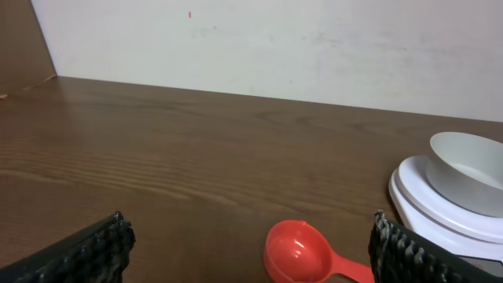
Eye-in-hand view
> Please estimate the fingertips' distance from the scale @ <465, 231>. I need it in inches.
11.1 inches.
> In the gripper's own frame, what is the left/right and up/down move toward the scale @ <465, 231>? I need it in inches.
It's 8.7 inches right and 5.0 inches down.
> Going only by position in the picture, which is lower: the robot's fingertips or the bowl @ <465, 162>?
In the picture, the robot's fingertips appear lower than the bowl @ <465, 162>.
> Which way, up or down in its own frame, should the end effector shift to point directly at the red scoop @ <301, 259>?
Move down.
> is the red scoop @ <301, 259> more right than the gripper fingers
yep
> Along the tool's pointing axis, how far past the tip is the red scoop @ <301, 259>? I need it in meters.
Close to 0.103 meters.
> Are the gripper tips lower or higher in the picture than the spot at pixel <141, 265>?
The gripper tips are higher in the picture.
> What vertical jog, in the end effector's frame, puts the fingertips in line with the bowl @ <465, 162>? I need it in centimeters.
It's 9.7 centimeters down.
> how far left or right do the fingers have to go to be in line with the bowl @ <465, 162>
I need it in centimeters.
Roughly 27.8 centimeters right.
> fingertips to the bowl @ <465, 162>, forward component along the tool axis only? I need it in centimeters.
21.5 centimeters more.
